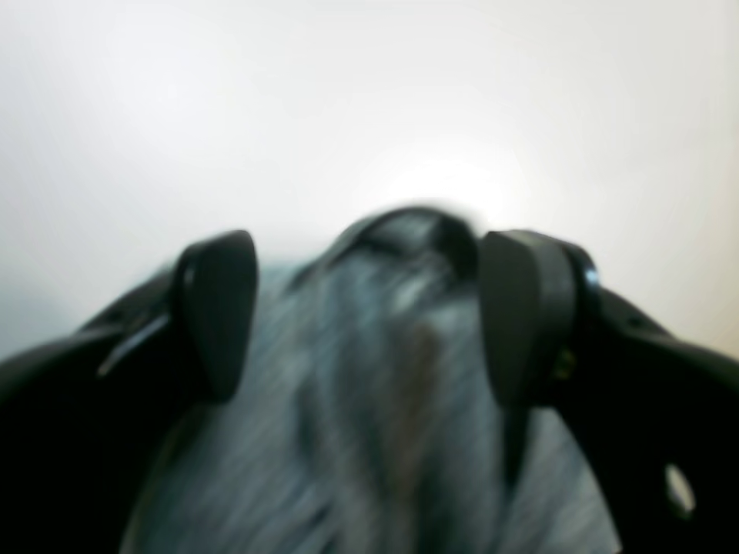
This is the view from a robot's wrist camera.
Q1. Depth to pixel (x=573, y=315), please. Give it in cm.
A1. 7.4 cm.

Q2. At what distance from the camera does pixel (x=124, y=215) appear (cm)?
A2. 12.6 cm.

Q3. Range to pixel (x=88, y=75) (cm)?
A3. 12.2 cm.

Q4. I need the actual distance from pixel (x=175, y=88) to pixel (x=477, y=204), not the on-screen one. Give it in cm.
A4. 14.4 cm.

Q5. What's the distance to pixel (x=591, y=181) from the camera position (cm)?
A5. 27.8 cm.

Q6. Can you tell how far pixel (x=477, y=204) is from the camera (cm)?
A6. 21.4 cm.

Q7. Quick one: depth of pixel (x=32, y=177) (cm)?
A7. 11.4 cm.

Q8. What's the distance from my viewpoint to pixel (x=175, y=88) (cm)?
A8. 13.5 cm.

